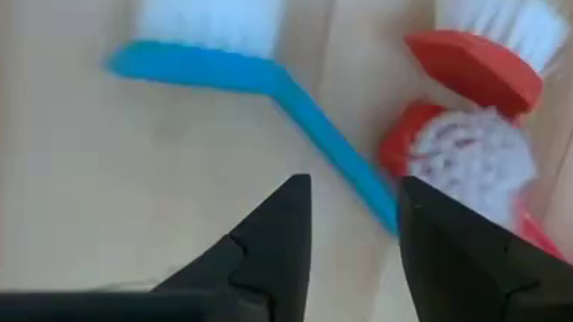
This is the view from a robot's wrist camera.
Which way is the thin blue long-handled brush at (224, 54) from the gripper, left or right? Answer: left
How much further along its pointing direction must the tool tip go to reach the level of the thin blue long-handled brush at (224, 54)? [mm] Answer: 51 millimeters
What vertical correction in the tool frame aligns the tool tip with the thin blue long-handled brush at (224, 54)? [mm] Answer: up by 20 millimeters
